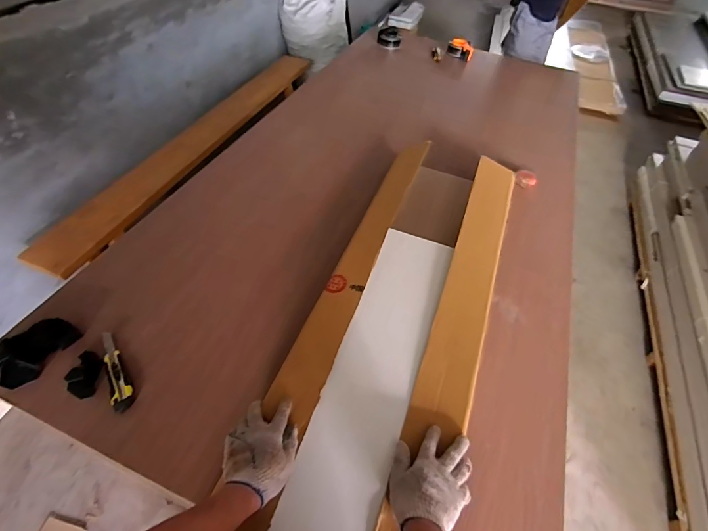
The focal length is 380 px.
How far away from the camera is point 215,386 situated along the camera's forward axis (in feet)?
2.709

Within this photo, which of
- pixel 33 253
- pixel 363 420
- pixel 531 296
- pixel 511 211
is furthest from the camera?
pixel 33 253

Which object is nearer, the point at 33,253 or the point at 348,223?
the point at 348,223

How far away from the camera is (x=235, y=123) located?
223.5cm

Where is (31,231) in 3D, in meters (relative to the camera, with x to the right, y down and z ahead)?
(-1.361, -0.143, 1.608)

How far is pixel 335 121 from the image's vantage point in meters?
1.698

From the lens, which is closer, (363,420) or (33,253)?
(363,420)

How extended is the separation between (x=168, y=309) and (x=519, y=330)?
864 millimetres

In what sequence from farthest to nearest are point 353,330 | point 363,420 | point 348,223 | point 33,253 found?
point 33,253 → point 348,223 → point 353,330 → point 363,420

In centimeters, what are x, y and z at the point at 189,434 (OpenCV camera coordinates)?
(-32.6, 33.4, 75.4)

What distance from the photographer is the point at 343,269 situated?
944mm

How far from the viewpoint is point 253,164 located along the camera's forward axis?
1316 millimetres

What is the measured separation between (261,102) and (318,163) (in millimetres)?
1397

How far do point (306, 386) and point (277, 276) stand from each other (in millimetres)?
359

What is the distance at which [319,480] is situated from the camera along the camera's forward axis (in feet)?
2.124

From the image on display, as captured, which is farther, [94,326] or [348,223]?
[348,223]

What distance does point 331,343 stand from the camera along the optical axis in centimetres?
81.2

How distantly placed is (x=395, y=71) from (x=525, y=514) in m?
2.280

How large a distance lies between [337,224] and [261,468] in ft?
2.301

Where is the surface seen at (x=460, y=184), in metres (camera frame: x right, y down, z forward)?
(0.345, -0.264, 1.239)

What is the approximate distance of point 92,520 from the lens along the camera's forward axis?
1.401 metres

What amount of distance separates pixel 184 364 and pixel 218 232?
397mm

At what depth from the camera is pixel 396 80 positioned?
7.595 feet
